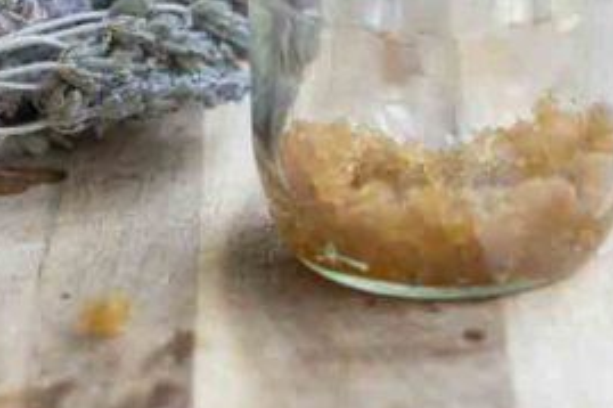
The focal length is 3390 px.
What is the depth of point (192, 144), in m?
0.648
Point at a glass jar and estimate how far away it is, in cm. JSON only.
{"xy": [443, 21], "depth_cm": 58.4}
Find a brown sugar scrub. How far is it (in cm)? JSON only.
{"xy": [450, 201], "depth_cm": 57.1}
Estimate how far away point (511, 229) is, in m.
0.573
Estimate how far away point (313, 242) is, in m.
0.585
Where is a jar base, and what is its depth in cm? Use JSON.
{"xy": [422, 288], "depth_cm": 58.0}
